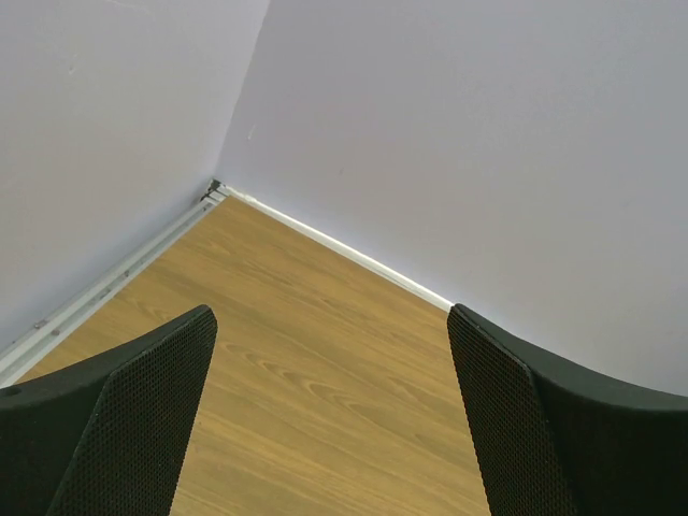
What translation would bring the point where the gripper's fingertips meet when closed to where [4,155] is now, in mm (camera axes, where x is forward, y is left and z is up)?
(170, 257, 100)

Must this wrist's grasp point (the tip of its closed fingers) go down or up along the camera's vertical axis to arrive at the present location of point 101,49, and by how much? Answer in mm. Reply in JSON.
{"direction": "up", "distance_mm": 202}

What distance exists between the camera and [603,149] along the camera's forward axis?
0.635 meters

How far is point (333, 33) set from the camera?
0.621m

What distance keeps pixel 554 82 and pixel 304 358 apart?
0.526 metres

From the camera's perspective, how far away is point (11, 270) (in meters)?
0.386

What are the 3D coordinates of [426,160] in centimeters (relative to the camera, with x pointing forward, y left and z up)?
(69.4, -13.1, 17.1)

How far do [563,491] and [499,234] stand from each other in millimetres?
710

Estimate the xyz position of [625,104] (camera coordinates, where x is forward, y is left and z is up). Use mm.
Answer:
(599, -400, 229)

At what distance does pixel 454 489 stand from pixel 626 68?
605mm

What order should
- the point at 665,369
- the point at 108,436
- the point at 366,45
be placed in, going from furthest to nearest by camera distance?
1. the point at 665,369
2. the point at 366,45
3. the point at 108,436

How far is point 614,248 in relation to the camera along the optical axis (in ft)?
2.339

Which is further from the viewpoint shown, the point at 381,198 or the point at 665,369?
the point at 665,369

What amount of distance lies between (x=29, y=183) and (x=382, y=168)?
1.630 ft

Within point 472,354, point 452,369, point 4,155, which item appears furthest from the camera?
point 452,369

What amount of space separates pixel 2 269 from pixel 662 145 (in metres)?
0.836

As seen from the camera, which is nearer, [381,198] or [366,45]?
[366,45]

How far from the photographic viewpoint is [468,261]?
778 mm

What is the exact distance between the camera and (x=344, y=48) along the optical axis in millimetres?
629

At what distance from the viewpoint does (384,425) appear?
20.84 inches

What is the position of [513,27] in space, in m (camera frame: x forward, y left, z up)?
(0.575, -0.229, 0.327)

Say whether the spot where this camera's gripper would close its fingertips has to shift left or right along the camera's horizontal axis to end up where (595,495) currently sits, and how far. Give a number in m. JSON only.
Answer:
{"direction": "right", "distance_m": 0.045}

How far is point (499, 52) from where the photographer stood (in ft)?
1.948

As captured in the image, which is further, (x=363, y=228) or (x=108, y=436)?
(x=363, y=228)

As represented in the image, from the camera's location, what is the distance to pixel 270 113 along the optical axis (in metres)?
0.701

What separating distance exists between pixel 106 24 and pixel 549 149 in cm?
59.8

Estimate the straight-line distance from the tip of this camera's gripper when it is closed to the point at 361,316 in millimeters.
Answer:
529
